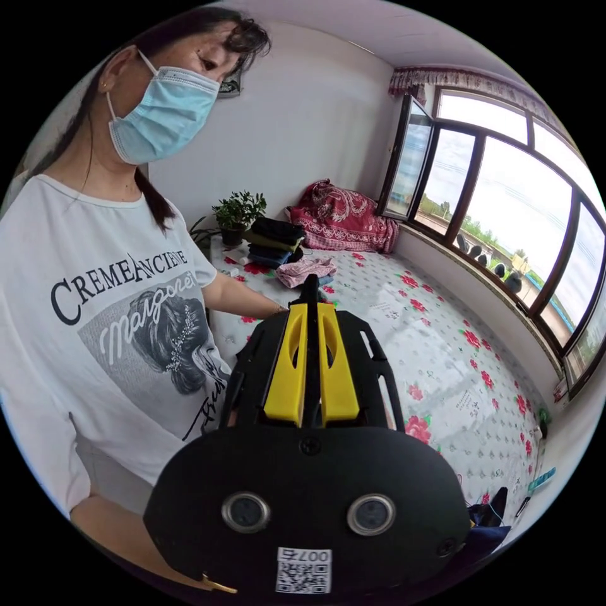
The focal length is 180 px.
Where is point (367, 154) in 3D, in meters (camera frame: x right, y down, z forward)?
(0.806, -1.952, 1.668)

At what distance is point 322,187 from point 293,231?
3.317 feet

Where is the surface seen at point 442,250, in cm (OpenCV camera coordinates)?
(159.5, -66.8, 162.3)

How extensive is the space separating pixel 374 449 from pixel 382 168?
2.881 m

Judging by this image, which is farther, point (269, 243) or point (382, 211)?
point (382, 211)

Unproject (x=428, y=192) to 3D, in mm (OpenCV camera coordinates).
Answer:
(1661, -1543, 1725)

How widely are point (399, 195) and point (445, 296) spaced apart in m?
1.339

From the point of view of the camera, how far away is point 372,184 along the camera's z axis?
2003 mm

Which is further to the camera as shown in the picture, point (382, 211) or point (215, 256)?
point (382, 211)

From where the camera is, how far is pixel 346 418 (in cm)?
5.8

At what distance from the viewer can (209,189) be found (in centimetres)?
137.7

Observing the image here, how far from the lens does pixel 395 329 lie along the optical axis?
106.7 cm

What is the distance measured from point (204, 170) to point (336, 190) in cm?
132.9

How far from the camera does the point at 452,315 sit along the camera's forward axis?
1.373m

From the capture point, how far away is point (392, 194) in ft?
5.720

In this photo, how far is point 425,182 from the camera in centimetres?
166.5

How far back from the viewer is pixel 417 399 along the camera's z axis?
700 millimetres

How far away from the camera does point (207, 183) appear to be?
132.8 centimetres

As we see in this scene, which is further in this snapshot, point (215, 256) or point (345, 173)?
point (345, 173)

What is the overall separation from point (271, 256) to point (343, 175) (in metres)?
1.572

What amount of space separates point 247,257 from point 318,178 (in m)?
1.358
